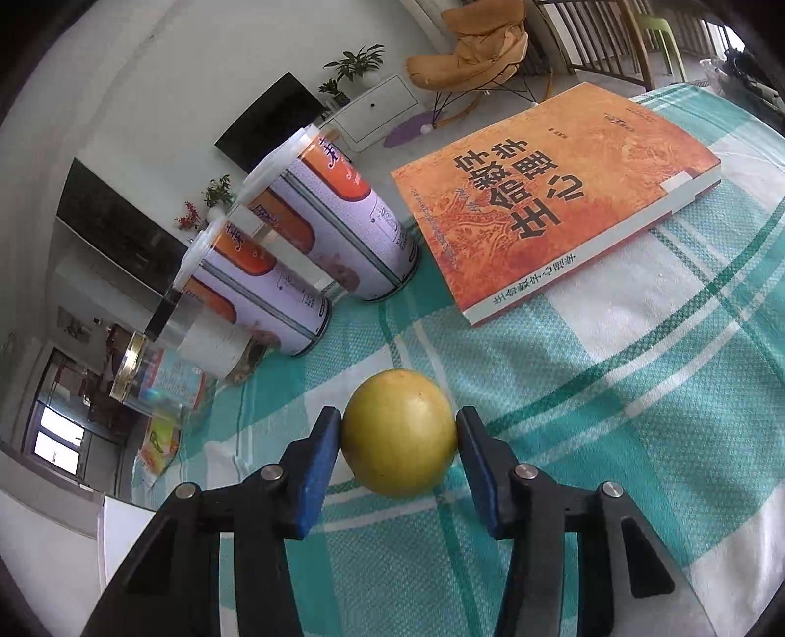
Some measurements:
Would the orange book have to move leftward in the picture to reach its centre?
Yes
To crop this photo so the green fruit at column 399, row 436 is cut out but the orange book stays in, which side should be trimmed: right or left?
Left
